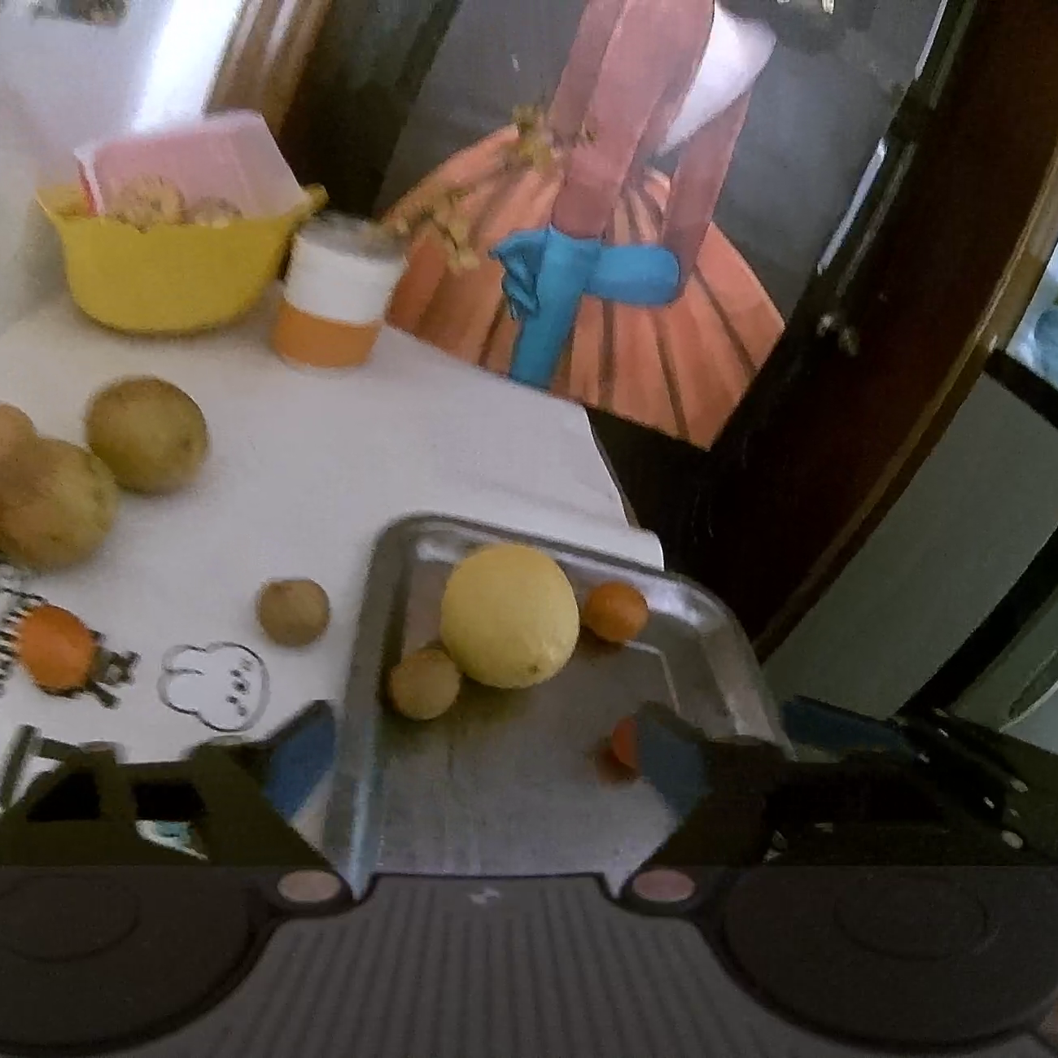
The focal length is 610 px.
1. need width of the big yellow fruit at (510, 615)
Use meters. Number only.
0.054
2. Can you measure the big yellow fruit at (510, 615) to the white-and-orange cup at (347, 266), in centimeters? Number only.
27.2
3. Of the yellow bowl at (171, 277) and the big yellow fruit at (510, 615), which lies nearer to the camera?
big yellow fruit
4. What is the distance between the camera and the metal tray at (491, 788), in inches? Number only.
8.3
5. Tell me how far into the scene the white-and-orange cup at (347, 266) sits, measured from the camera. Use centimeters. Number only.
35.6
